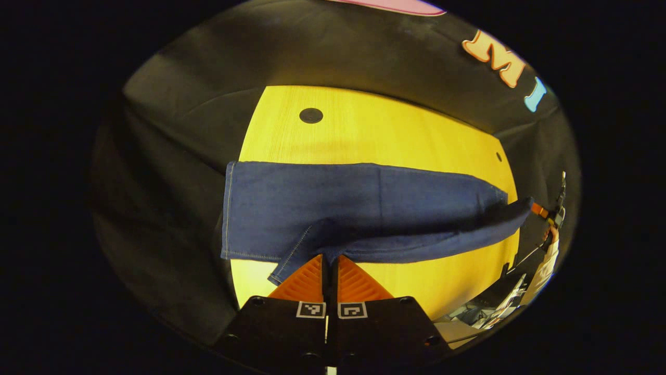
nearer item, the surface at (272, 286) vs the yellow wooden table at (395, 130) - the surface at (272, 286)
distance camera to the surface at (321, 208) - 27.8 cm
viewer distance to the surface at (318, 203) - 27.9 cm
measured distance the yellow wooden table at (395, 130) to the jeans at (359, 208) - 25.4 cm
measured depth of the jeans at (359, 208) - 28.6 cm
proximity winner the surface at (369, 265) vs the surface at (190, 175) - the surface at (369, 265)
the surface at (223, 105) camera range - 36.1 cm
